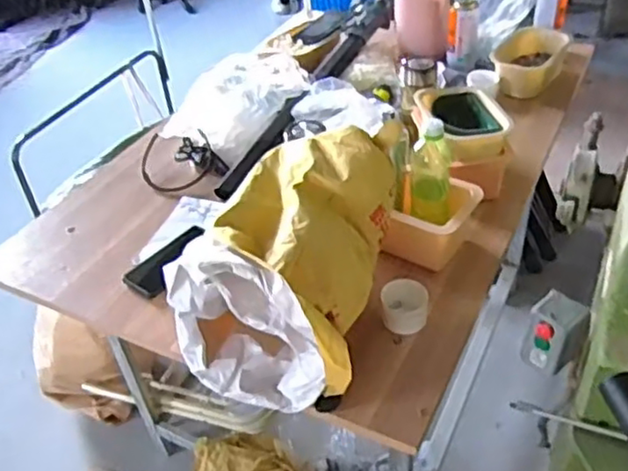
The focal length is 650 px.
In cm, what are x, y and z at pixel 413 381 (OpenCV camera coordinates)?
(13.3, 19.5, 86.7)

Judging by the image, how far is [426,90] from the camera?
1.193 m

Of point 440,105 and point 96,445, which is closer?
point 440,105

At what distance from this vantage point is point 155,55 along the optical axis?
91.96 inches

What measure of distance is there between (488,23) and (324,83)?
18.57 inches

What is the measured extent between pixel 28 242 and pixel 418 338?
28.51 inches

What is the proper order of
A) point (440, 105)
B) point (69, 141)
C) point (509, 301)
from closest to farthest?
point (440, 105) → point (509, 301) → point (69, 141)

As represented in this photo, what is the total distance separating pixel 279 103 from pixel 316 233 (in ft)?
1.857

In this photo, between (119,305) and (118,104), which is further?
(118,104)

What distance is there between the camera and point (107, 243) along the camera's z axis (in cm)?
114.3

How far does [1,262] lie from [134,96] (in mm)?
1344

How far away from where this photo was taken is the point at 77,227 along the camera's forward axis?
3.888 feet

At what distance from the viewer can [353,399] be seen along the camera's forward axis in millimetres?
845

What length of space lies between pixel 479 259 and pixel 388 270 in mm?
144

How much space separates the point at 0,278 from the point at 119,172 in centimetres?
32.7

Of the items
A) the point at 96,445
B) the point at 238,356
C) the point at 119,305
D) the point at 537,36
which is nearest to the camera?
the point at 238,356

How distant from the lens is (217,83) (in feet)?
4.470

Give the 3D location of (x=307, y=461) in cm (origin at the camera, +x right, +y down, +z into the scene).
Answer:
(-1.4, 52.0, 149.3)

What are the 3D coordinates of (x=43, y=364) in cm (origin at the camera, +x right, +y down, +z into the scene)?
(-68.0, 32.4, 163.3)

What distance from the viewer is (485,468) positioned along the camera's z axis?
5.233 feet

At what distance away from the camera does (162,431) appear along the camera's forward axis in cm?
156.6

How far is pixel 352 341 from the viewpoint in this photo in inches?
36.53

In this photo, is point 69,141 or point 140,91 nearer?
point 69,141
